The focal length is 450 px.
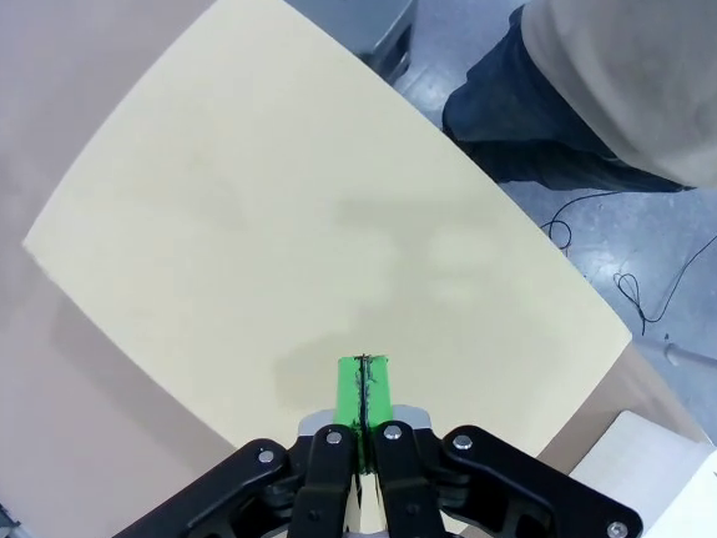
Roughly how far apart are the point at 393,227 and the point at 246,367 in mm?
108

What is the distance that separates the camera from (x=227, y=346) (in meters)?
0.23

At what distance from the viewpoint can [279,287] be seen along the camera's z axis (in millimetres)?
232

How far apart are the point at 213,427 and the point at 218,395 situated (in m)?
0.02

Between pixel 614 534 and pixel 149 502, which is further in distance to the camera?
pixel 149 502

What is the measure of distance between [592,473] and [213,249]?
1.256 ft

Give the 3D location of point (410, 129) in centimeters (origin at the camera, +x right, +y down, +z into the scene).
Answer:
(2.7, -7.4, 22.9)

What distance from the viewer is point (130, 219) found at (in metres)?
0.22

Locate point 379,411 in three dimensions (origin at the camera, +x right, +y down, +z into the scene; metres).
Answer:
(0.006, 0.039, 0.120)

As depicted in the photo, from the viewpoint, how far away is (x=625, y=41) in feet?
0.97

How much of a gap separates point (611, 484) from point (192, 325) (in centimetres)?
36.6

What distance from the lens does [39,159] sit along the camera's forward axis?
1.084 ft

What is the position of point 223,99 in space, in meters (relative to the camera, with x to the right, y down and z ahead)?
(-0.072, -0.090, 0.222)

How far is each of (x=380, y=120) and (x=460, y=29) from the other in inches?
48.76

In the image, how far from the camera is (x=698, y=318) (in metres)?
1.29

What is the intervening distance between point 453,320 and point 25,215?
37.7cm

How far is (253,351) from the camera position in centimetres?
23.4

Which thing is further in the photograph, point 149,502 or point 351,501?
point 149,502

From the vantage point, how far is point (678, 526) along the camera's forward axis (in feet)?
0.98

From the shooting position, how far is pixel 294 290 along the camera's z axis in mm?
233

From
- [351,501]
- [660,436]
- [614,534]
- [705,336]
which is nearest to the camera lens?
[614,534]

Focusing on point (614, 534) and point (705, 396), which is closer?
point (614, 534)

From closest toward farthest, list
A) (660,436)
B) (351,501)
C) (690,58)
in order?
(351,501), (690,58), (660,436)
